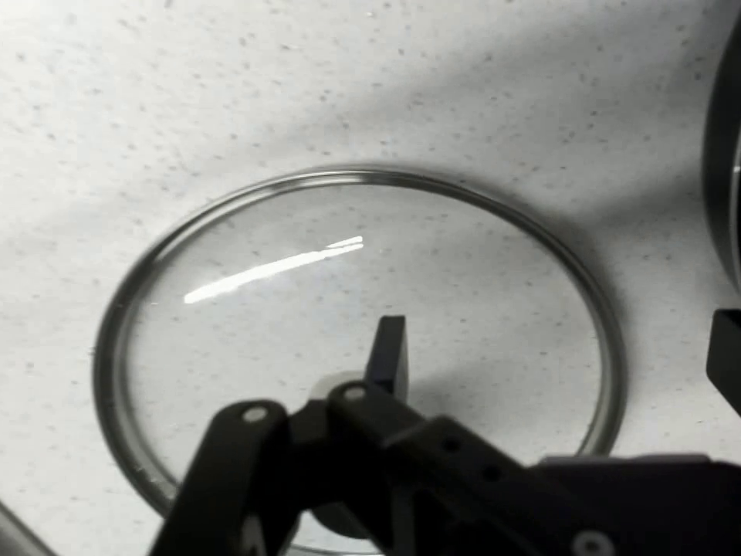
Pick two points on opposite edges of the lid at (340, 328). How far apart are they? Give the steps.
Physical size: about 25.2 cm
Edges: (95, 363), (600, 293)
Size in the image = sqrt((600 - 95)^2 + (363 - 293)^2) = 510 px
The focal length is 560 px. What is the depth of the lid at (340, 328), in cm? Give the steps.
Distance = focal length * physical size / size in the image = 560 * 25.2 / 510 = 27.7 cm
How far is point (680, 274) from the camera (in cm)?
29.6
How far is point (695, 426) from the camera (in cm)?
34.7
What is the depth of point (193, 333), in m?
0.286
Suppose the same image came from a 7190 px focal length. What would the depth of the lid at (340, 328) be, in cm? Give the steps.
Distance = focal length * physical size / size in the image = 7190 * 25.2 / 510 = 355.3 cm
